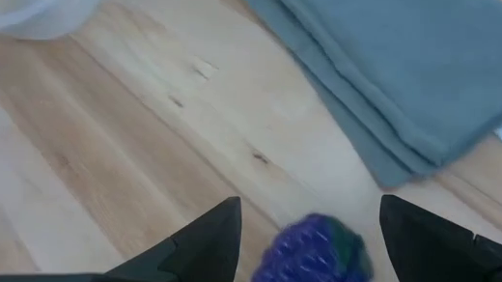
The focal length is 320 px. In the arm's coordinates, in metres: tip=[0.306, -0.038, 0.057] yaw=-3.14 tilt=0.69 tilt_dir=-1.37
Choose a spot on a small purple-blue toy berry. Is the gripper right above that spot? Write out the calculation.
Small purple-blue toy berry: at (312, 271)
Where the gripper would land: (318, 218)
Offset right in the image ≈ -0.003 m
Offset up in the image ≈ -0.023 m
Image right, in the arm's axes = (cos(yaw), sin(yaw)) = (cos(-3.14), sin(-3.14)) = (-1.000, -0.002)
Image up, in the arm's axes = (-sin(yaw), cos(yaw)) = (0.002, -1.000)
Move = offset right × image right + offset up × image up = -0.003 × (-1.000, -0.002) + (-0.023) × (0.002, -1.000) = (0.003, 0.023) m
Goal = tip + move = (0.306, -0.038) + (0.003, 0.023) = (0.309, -0.015) m
Length of the move = √(0.003² + 0.023²) = 0.023 m
Lined up (within 0.02 m)? 0.023 ≥ 0.02, so no
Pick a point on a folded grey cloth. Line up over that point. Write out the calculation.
Folded grey cloth: at (426, 66)
Where the gripper would land: (318, 218)
Offset right in the image ≈ 0.064 m
Offset up in the image ≈ 0.089 m
Image right, in the arm's axes = (cos(yaw), sin(yaw)) = (cos(-3.14), sin(-3.14)) = (-1.000, -0.002)
Image up, in the arm's axes = (-sin(yaw), cos(yaw)) = (0.002, -1.000)
Move = offset right × image right + offset up × image up = 0.064 × (-1.000, -0.002) + 0.089 × (0.002, -1.000) = (-0.064, -0.089) m
Goal = tip + move = (0.306, -0.038) + (-0.064, -0.089) = (0.242, -0.127) m
Length of the move = √((-0.064)² + (-0.089)²) = 0.110 m
Lined up before moving (within 0.02 m)? 0.110 ≥ 0.02, so no
